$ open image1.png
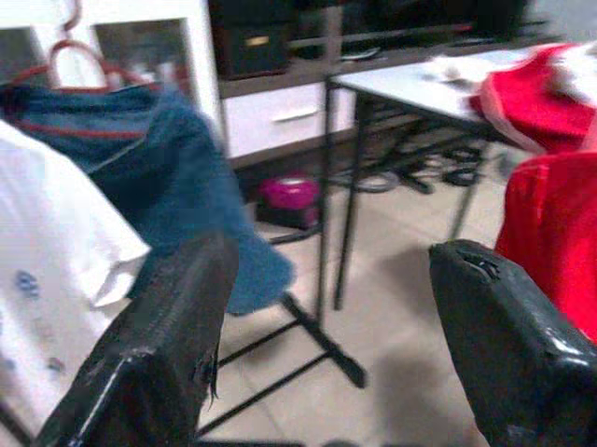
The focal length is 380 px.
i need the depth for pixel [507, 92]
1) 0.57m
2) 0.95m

1

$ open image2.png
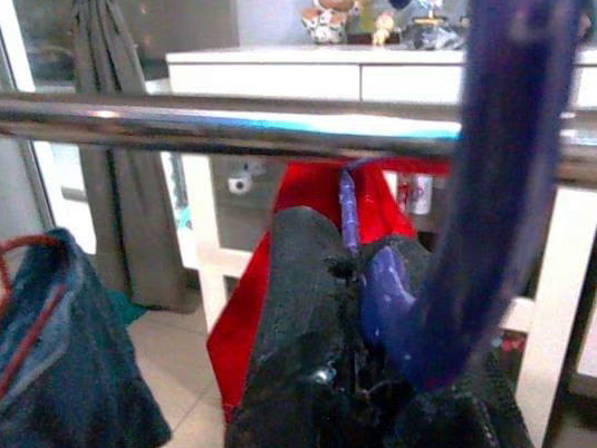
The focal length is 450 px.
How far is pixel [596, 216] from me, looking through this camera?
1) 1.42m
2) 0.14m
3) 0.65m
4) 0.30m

3

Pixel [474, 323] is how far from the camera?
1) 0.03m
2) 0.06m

2

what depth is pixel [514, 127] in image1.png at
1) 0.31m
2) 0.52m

2

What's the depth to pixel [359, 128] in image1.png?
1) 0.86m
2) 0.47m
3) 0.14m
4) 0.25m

1

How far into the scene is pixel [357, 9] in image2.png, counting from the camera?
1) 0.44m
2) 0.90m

2

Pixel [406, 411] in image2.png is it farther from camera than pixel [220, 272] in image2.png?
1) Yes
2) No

2

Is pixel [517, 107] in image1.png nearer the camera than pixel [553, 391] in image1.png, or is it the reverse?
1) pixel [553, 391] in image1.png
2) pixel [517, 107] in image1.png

1

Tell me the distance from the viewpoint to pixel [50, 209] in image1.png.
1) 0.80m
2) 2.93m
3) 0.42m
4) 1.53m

3

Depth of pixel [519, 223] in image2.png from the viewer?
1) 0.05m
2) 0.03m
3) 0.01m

1

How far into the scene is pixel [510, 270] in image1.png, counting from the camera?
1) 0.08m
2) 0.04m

1

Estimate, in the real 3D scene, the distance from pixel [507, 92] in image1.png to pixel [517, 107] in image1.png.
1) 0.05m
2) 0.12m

1

